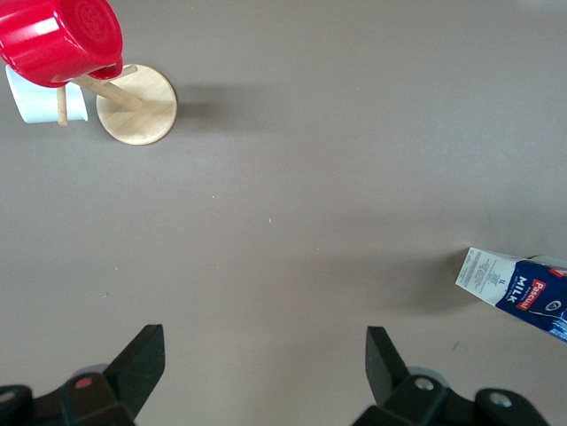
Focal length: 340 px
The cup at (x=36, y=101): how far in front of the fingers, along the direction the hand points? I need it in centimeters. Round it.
About 24 centimeters
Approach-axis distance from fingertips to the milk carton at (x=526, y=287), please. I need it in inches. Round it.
About 12 inches
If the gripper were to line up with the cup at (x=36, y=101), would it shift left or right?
Left
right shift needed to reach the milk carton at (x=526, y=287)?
Yes
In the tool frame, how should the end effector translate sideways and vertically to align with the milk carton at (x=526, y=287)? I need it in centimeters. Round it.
34 centimeters to the right and 6 centimeters down
